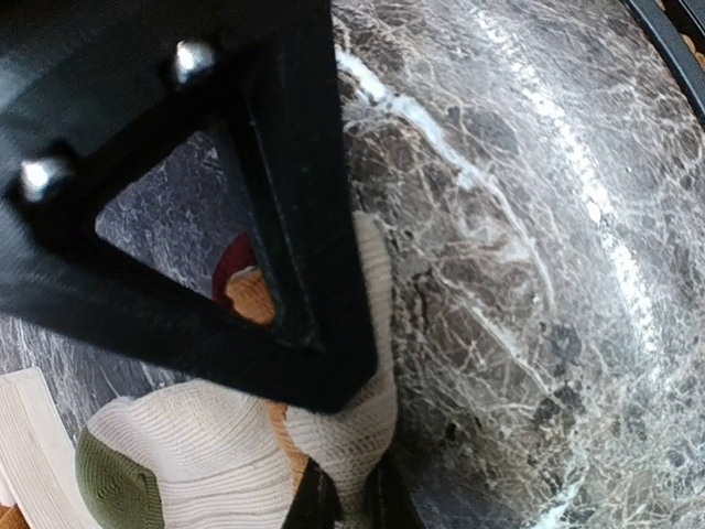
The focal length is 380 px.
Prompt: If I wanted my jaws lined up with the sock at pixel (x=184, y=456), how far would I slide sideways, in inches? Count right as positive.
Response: -2.4

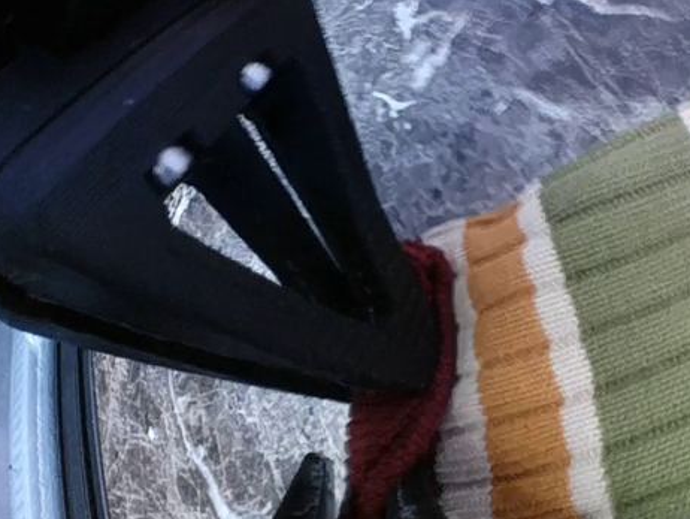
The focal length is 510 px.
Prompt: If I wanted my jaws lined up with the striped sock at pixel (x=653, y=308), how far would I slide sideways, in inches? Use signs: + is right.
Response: 1.9

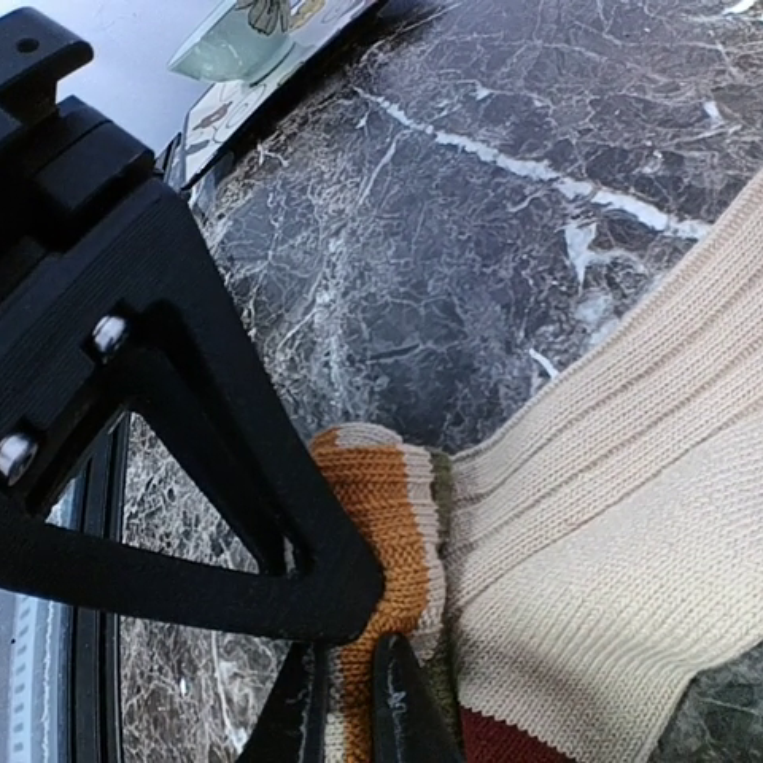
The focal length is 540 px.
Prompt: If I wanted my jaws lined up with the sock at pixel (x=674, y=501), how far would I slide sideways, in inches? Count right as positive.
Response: 2.0

